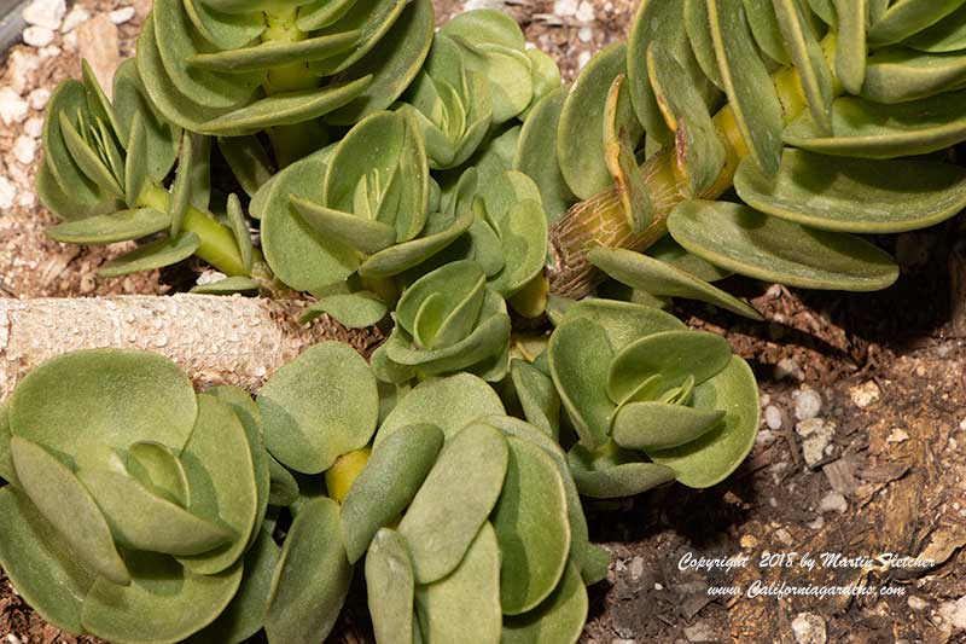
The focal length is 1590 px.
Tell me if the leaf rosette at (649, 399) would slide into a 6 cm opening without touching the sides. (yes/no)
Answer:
yes
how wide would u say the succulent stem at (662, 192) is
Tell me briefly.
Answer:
About 1.2 cm, judging by the image.
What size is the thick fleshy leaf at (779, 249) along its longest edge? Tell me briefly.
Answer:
3.9 cm end to end.
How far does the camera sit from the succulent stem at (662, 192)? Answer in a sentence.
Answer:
It's roughly 27.6 cm from the lens.
